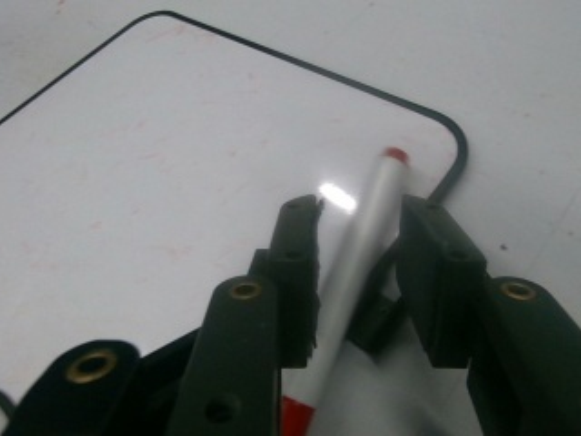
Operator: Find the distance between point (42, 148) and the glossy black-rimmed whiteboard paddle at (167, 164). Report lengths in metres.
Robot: Roughly 0.071m in a straight line.
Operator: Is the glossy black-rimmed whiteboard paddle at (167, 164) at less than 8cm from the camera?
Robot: no
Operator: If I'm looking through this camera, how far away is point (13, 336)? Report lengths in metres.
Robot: 0.139m, roughly.
